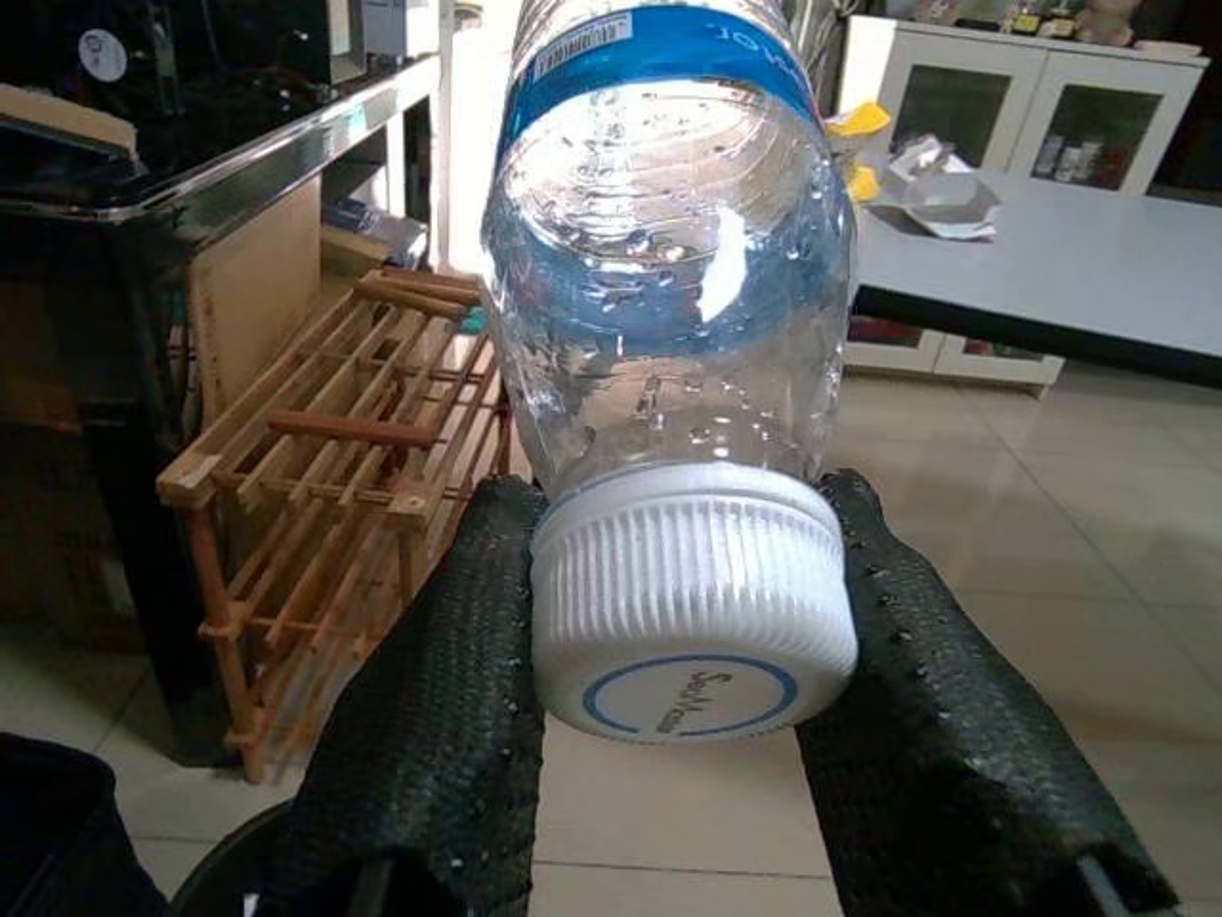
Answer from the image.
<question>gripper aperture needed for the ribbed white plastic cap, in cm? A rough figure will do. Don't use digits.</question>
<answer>Three centimetres</answer>
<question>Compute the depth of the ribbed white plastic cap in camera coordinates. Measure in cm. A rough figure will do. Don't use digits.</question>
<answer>Six centimetres</answer>
